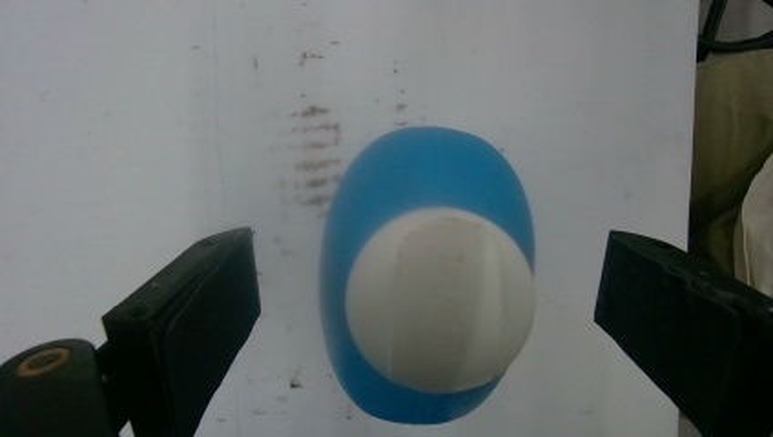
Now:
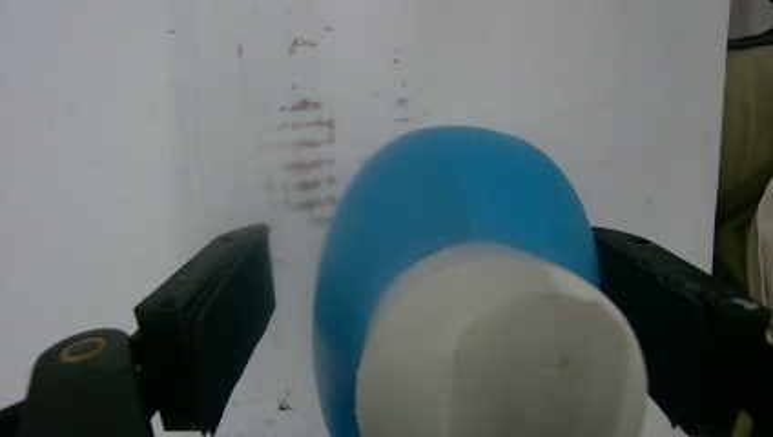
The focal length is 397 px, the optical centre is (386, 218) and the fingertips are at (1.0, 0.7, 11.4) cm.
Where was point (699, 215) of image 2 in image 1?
[675, 209]
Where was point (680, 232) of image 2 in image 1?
[658, 224]
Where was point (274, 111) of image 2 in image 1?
[286, 117]
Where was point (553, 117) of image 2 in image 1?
[536, 120]
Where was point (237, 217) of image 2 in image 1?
[252, 213]
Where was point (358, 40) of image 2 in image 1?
[361, 53]
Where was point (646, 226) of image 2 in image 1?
[627, 220]
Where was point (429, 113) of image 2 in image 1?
[424, 118]
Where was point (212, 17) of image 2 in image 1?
[231, 34]
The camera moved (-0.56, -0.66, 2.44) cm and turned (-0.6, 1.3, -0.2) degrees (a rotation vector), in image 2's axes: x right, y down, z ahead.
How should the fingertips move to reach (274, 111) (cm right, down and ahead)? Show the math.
Match in image 1: (286, 117)
Lens distortion: small
With the camera's turn undone = (286, 117) rotated by (0.6, -1.3, 0.2) degrees = (276, 112)
Disparity in x = 276 - 274 = 2 px, too small to triangulate
Estimated depth ≈ 22.4 cm
Right of the camera = (x - centre x) * depth / focal length = (274 - 386) * 22.4 / 397 = -6.3 cm
Down from the camera = (y - centre y) * depth / focal length = (111 - 218) * 22.4 / 397 = -6.0 cm
From the fingertips = (right, down, depth) - fingertips = (-6.3, -6.0, 22.4) - (1.0, 0.7, 11.4) = (-7.3, -6.7, 11.0) cm
Would closing now pinch that exact spot? no
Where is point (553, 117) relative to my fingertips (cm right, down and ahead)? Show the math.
Match in image 1: (536, 120)
Lens distortion: small
With the camera's turn undone = (536, 120) rotated by (0.6, -1.3, 0.2) degrees = (527, 117)
Disparity in x = 527 - 553 = -26 px
Pixels from centre = 527 - 386 = 141 px
Depth = (focal length * move right - pixels from centre * move ahead) / disparity = (397 * (-0.56) - 141 * 2.44) / (-26) = (-222.32 - 344.04) / (-26) = -566.36 / (-26) = 21.8 cm
Right of the camera = (x - centre x) * depth / focal length = (553 - 386) * 21.8 / 397 = 9.2 cm
Down from the camera = (y - centre y) * depth / focal length = (117 - 218) * 21.8 / 397 = -5.5 cm
From the fingertips = (right, down, depth) - fingertips = (9.2, -5.5, 21.8) - (1.0, 0.7, 11.4) = (8.2, -6.2, 10.4) cm
Would closing now pinch that exact spot? no
